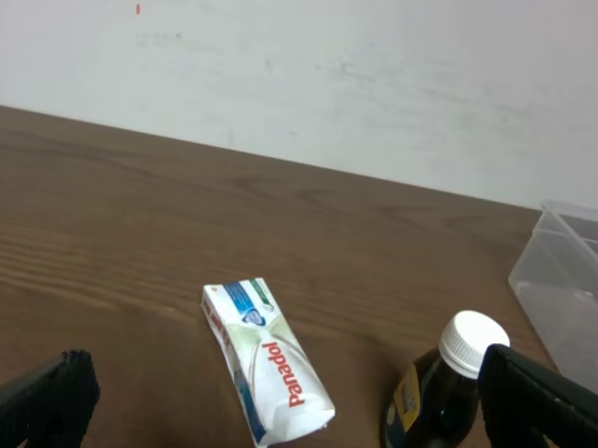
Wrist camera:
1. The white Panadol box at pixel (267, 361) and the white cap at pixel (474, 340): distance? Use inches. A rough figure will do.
~5 in
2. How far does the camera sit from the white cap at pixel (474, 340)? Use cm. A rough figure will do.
~21 cm
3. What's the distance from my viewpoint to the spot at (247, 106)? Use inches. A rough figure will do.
~23 in
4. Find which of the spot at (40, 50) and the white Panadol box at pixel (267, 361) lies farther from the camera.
The spot at (40, 50)
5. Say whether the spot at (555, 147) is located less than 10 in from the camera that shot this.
No
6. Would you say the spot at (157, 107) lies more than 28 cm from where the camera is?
Yes
